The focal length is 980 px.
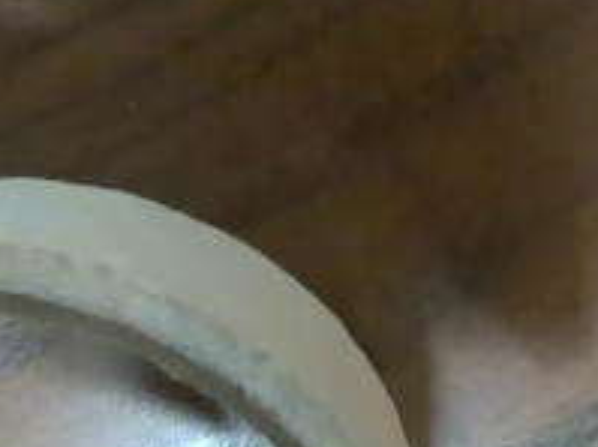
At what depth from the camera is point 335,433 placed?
88mm

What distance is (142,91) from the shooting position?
108 millimetres

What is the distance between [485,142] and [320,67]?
20 millimetres

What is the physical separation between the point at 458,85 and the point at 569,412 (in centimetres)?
4.1

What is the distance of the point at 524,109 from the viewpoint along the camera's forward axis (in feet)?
0.35

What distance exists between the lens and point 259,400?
86mm

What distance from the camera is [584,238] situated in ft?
0.36

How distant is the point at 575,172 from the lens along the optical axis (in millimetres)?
107

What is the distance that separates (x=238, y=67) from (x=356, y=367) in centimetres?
3.5

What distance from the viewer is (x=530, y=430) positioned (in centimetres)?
11.4

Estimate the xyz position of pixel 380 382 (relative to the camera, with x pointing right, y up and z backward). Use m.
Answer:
(0.010, -0.018, -0.112)

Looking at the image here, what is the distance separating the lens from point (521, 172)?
107mm

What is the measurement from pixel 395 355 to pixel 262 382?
31 mm

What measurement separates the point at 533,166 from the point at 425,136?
0.01 m

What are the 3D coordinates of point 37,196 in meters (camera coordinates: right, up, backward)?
(-0.026, 0.003, -0.102)

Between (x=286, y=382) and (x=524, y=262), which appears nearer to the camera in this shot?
(x=286, y=382)

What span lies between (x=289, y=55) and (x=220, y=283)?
27 millimetres

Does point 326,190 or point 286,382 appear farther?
point 326,190

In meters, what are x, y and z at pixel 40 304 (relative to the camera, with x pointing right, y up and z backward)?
(-0.022, -0.007, -0.086)

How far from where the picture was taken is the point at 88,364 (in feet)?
0.38
